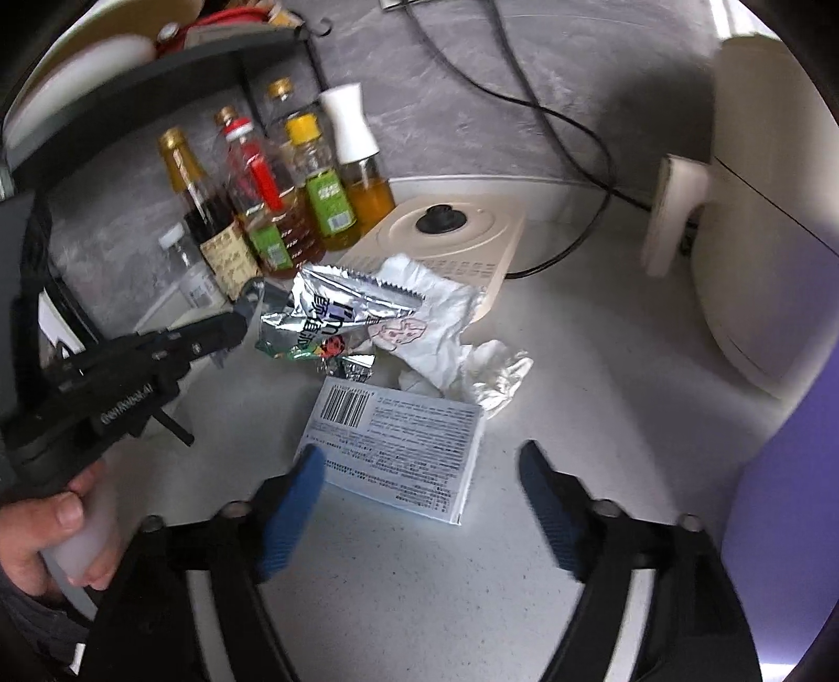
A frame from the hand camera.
How wide must the gripper open to fit around the flat packet at (399, 446)? -> About 2.5 in
Which is nearest the camera out of the counter at (603, 378) and the flat packet at (399, 446)? -> The flat packet
Estimate how far from the lens the foil wrapper at (336, 305) is. -> About 6.5 in
